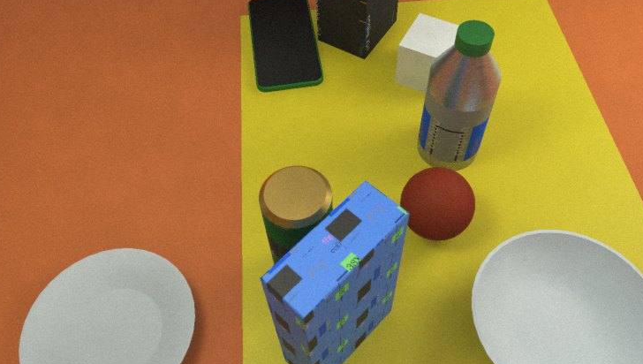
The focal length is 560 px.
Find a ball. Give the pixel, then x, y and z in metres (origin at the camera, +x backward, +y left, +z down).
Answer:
(438, 203), at (-0.477, -0.099, 0.018)

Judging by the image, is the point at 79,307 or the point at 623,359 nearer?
the point at 623,359

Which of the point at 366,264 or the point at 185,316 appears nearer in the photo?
the point at 366,264

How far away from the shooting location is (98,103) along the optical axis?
2.089 ft

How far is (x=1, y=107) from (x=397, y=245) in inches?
20.00

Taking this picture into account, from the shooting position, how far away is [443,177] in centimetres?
48.7

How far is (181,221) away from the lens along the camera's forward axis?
54.8 centimetres

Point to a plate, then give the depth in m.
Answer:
(109, 323), 0.490 m

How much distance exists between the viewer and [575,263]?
1.614ft

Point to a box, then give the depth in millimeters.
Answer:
[336,283], 326 millimeters

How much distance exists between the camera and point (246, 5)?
72.1cm

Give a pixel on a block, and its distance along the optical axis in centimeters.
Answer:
(422, 49), 58.6 centimeters

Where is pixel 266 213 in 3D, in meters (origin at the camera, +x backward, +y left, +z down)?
(-0.397, 0.039, 0.022)

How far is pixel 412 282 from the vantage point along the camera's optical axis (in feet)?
1.66

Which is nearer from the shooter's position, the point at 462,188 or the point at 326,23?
the point at 462,188

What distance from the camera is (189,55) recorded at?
0.68 metres

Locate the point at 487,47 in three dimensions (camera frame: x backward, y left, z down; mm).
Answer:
(-455, -135, -109)

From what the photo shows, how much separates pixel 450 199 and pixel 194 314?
0.24m

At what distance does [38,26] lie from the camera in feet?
2.34

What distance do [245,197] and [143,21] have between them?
1.001 ft

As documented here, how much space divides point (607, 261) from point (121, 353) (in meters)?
0.42
